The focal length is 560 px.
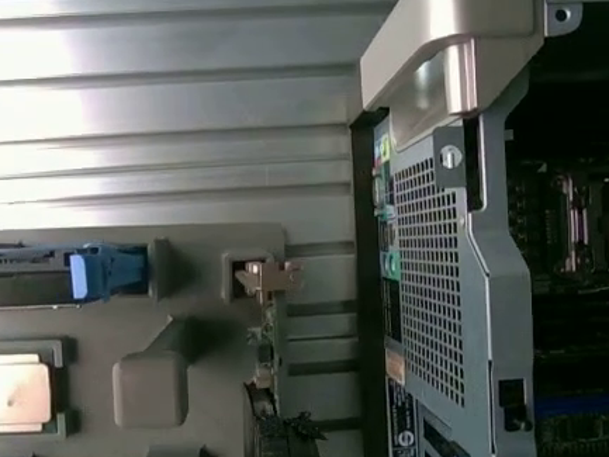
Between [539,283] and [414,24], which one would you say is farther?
[539,283]

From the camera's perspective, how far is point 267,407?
11.27 inches

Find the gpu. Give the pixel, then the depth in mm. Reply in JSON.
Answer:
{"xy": [265, 342], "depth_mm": 297}

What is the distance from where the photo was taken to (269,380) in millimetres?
290

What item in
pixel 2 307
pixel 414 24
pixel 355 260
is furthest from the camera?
pixel 355 260

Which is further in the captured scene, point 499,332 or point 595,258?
point 595,258

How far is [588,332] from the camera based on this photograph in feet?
1.21

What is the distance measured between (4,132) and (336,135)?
0.716ft

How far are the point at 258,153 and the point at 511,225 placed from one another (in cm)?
17.0

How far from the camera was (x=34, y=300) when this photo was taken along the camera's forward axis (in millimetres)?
202

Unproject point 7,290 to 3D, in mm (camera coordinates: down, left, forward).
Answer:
(23, 113, 201)

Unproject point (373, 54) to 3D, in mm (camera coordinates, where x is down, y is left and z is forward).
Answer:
(-90, -35, 295)

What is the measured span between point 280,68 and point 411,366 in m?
0.21

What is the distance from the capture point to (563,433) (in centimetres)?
36.8

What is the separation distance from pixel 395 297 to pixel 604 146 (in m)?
0.17

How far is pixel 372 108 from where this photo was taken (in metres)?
0.32

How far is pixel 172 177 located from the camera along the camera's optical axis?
1.190ft

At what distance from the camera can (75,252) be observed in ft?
0.67
